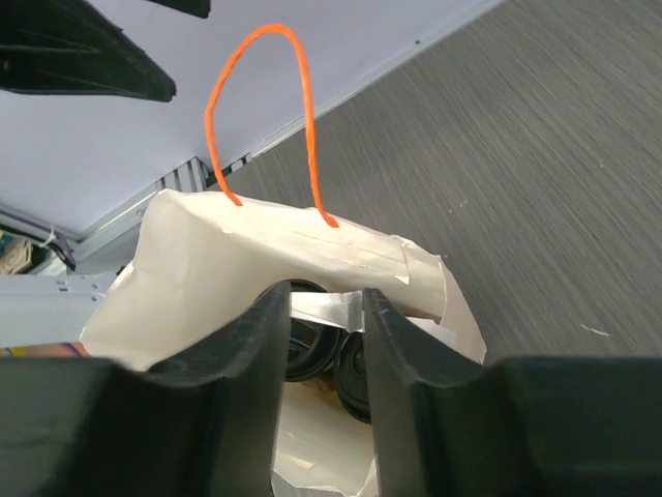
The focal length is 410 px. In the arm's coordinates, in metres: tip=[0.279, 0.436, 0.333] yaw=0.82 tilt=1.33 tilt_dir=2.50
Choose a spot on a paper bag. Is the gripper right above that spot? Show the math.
Paper bag: at (212, 249)
Spot straight below the gripper: (447, 385)
Error right in the picture: about -0.133 m
Error up in the picture: about 0.080 m
Picture right, in the arm's axes = (cos(yaw), sin(yaw)) = (cos(0.82), sin(0.82)) = (0.682, 0.731)
Picture up, in the arm's axes = (-sin(yaw), cos(yaw)) = (-0.731, 0.682)
Move = error right * picture right + error up * picture up = -0.133 * (0.682, 0.731) + 0.080 * (-0.731, 0.682) = (-0.149, -0.043) m
Goal = tip + move = (0.279, 0.436) + (-0.149, -0.043) = (0.130, 0.393) m
Distance to move = sqrt((-0.149)^2 + (-0.043)^2) = 0.155 m
Lined up (within 0.02 m)? 0.155 >= 0.02, so no
